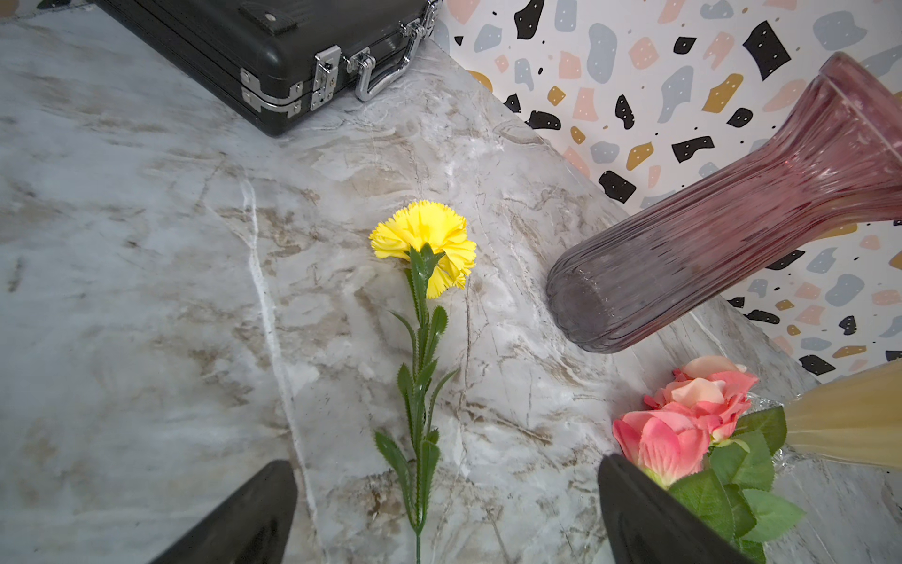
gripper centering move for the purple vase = 199 mm right and 43 mm up.
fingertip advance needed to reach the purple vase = 130 mm.
